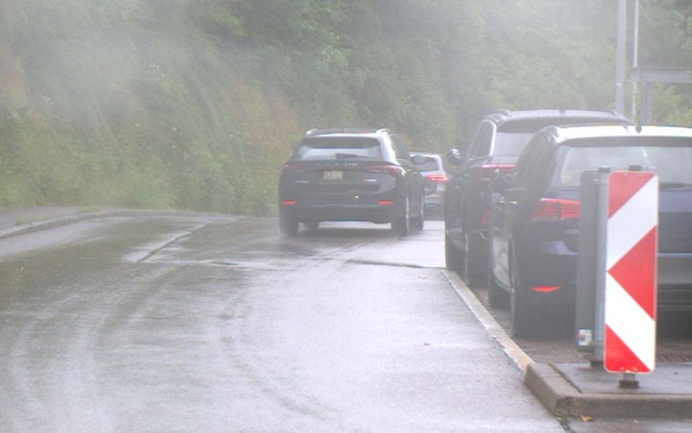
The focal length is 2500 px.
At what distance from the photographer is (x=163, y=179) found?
55521 mm

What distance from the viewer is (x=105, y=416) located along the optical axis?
12.7 meters

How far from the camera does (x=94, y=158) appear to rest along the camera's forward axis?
49104 millimetres

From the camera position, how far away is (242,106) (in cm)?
6991

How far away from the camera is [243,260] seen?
12561 mm

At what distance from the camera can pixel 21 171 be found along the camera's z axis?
4019cm

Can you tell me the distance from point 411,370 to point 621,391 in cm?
105

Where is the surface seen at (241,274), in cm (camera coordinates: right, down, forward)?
(-53, 29, 1274)

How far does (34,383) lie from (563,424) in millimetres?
3323

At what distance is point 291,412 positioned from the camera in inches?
502

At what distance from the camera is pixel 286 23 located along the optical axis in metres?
74.2

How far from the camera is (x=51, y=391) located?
1393 centimetres

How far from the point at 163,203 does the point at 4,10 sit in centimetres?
1186

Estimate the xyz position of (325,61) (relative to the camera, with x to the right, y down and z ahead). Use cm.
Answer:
(-66, -493, 7987)

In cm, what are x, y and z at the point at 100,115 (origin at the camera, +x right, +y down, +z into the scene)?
(-508, -207, 5169)
